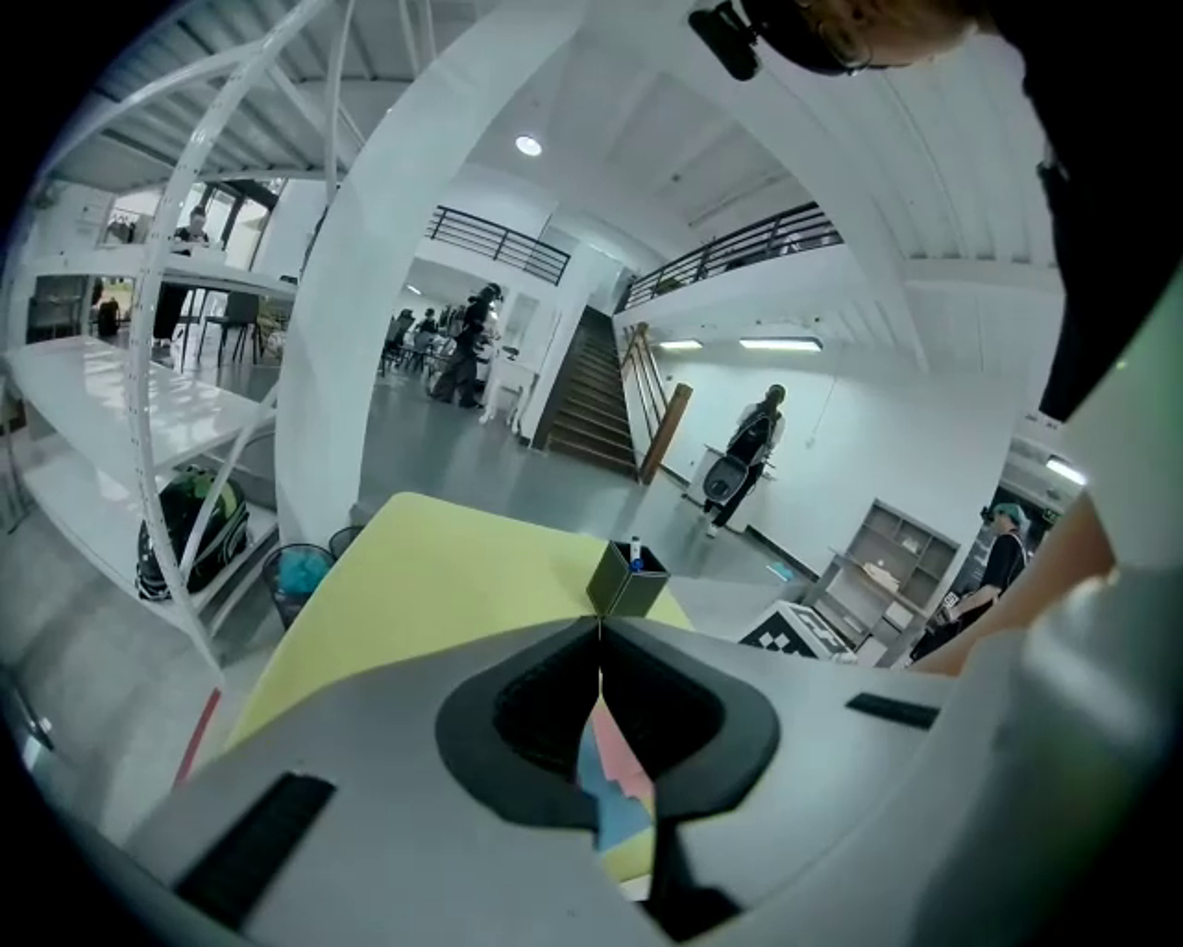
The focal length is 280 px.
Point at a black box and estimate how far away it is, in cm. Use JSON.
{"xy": [618, 590], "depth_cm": 42.0}
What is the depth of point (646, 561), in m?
0.488
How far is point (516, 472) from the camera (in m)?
2.121
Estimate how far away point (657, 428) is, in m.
3.283
